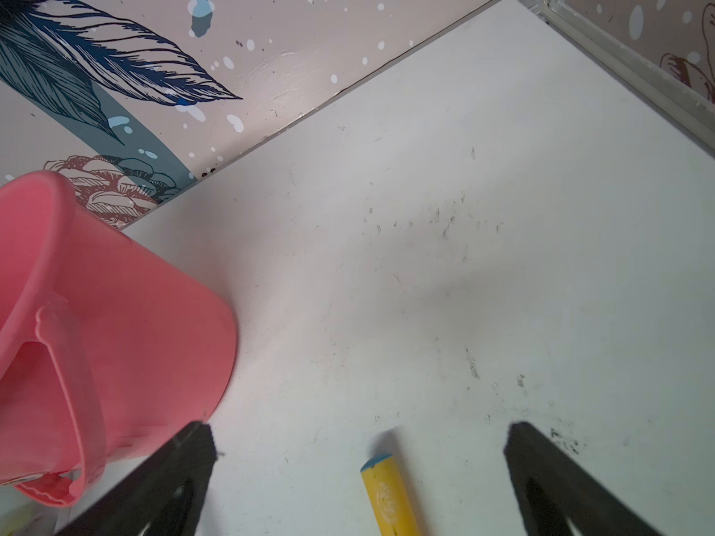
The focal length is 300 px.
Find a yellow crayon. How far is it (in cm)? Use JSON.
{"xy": [386, 492], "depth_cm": 19.9}
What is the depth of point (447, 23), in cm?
43.7
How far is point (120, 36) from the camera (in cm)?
36.9
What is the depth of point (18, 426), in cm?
16.2
